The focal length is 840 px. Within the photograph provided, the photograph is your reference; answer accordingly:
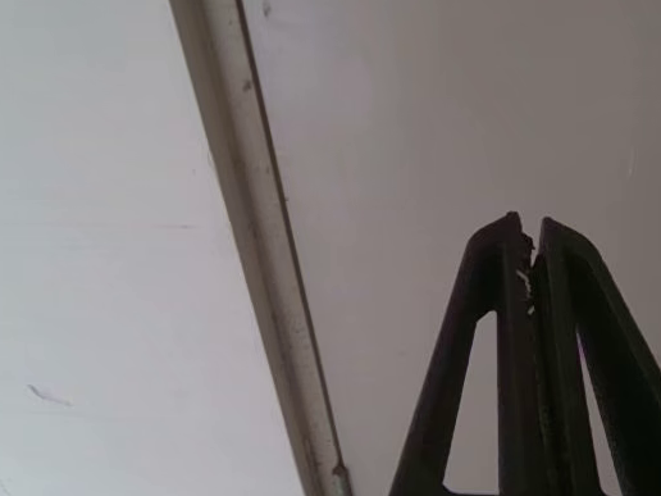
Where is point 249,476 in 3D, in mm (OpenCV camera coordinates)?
(-78, 228, 846)

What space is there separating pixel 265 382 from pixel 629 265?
331mm

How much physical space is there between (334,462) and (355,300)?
22.9 cm

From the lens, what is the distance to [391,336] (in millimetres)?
730

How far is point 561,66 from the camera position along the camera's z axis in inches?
21.21

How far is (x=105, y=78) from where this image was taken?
23.13 inches

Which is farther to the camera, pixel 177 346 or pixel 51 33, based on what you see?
pixel 177 346

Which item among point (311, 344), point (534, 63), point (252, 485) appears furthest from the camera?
point (252, 485)

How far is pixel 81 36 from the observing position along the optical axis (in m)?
0.572

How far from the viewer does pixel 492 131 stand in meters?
0.581

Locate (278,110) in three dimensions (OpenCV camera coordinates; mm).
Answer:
(-34, -98, 611)

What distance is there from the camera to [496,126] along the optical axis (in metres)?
0.578

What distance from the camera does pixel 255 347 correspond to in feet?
2.372

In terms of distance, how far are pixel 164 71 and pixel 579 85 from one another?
275 mm

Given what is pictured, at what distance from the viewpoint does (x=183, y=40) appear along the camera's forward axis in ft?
1.839

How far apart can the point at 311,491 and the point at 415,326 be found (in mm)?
255

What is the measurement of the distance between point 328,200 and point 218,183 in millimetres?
85

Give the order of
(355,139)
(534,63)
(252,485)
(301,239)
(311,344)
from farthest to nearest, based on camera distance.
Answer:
(252,485) → (311,344) → (301,239) → (355,139) → (534,63)

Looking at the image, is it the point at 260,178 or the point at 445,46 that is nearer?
the point at 445,46

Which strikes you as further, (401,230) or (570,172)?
(401,230)

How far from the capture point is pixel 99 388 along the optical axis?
80.3 centimetres

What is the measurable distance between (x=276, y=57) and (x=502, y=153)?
171 mm

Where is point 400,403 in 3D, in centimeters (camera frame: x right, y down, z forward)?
(6.7, 14.4, 77.6)
